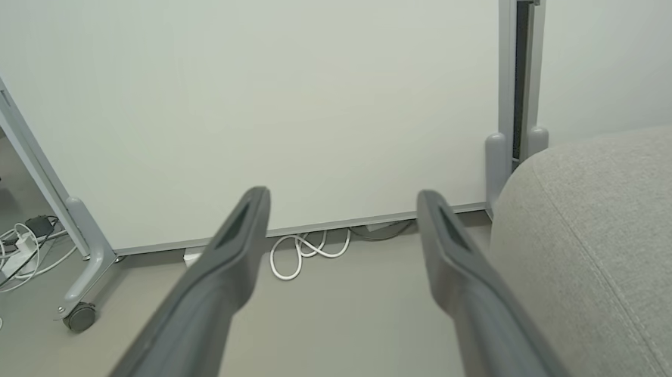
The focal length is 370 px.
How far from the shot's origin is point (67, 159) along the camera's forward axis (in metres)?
0.81

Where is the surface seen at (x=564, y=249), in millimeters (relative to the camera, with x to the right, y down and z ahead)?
(202, 55, 320)

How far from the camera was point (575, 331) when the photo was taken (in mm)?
278

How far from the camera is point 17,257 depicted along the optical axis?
1115 millimetres

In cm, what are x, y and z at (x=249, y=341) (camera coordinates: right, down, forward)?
(-16.6, 29.1, 70.7)

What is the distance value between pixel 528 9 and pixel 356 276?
599mm

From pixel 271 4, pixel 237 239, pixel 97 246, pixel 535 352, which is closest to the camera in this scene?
pixel 535 352

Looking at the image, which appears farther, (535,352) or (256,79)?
(256,79)

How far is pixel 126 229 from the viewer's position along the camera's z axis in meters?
0.90

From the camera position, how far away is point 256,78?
27.00 inches

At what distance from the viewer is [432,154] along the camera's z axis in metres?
0.74

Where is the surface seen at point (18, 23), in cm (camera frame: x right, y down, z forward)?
(-58.3, -30.3, 66.0)

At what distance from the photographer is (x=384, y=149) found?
744 millimetres

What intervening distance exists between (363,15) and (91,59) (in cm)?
51.1

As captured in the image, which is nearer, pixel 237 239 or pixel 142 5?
pixel 237 239

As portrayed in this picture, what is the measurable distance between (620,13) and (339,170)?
56.7 cm

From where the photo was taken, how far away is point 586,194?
0.34 metres

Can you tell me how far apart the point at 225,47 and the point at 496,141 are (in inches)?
21.27

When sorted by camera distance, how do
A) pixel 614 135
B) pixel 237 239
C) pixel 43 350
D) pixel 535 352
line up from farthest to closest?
pixel 43 350
pixel 614 135
pixel 237 239
pixel 535 352

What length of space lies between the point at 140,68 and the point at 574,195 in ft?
2.39

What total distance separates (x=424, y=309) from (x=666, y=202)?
46.2 cm

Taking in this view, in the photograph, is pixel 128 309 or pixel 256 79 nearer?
pixel 256 79

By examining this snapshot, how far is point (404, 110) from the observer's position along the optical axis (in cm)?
69.9
